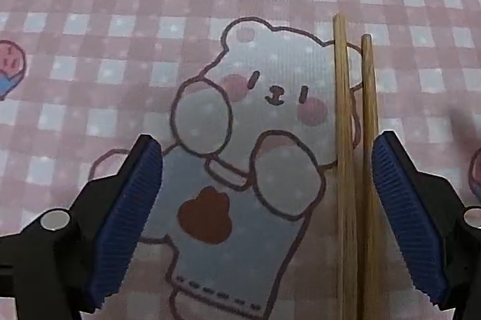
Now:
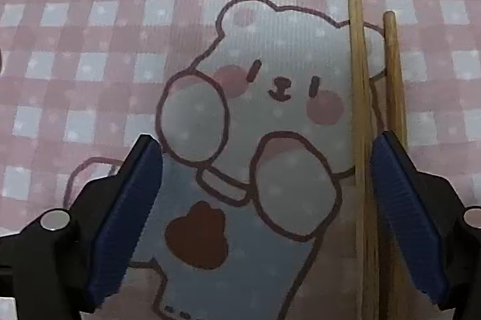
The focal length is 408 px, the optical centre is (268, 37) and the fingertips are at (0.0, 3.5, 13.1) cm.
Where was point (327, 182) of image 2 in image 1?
[314, 172]
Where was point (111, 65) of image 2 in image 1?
[129, 70]
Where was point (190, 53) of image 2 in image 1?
[199, 63]
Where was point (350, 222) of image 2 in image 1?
[333, 206]
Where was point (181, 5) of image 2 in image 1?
[191, 22]
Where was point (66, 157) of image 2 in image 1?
[89, 148]
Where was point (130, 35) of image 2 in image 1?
[146, 45]
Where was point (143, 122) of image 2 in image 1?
[159, 119]
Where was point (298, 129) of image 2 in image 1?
[290, 129]
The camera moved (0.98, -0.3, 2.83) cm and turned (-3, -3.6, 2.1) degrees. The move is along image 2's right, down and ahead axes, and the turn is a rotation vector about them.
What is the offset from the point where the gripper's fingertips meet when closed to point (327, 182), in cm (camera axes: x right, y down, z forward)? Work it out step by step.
In image 1: (314, 172)
Lens distortion: small
Corrected for the turn = (314, 172) rotated by (3, 3.6, -2.1) degrees = (344, 148)
Shift in y = 148 - 182 = -34 px
Pixels from centre = 148 - 37 = 111 px
Depth = (focal length * move down - pixels from centre * move ahead) / shift = (408 * (-0.3) - 111 * 2.83) / (-34) = (-122.4 - 314.13) / (-34) = -436.53 / (-34) = 12.8 cm
Right of the camera ~ 2.0 cm
Down from the camera ~ 4.8 cm
From the fingertips = (right, down, depth) - fingertips = (2.0, 4.8, 12.8) - (0.0, 3.5, 13.1) = (2.0, 1.3, -0.3) cm
Between the fingers? maybe
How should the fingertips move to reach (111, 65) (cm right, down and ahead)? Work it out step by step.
In image 1: (129, 70)
Lens distortion: small
Corrected for the turn = (129, 70) rotated by (3, 3.6, -2.1) degrees = (158, 53)
Shift in x = 158 - 111 = 47 px
Pixels from centre = 158 - 268 = -110 px
Depth = (focal length * move right - pixels from centre * move ahead) / shift = (408 * 0.98 - (-110) * 2.83) / 47 = (399.84 - (-311.3)) / 47 = 711.14 / 47 = 15.1 cm
Right of the camera ~ -6.2 cm
Down from the camera ~ 1.1 cm
From the fingertips = (right, down, depth) - fingertips = (-6.2, 1.1, 15.1) - (0.0, 3.5, 13.1) = (-6.2, -2.4, 2.0) cm
Between the fingers? no
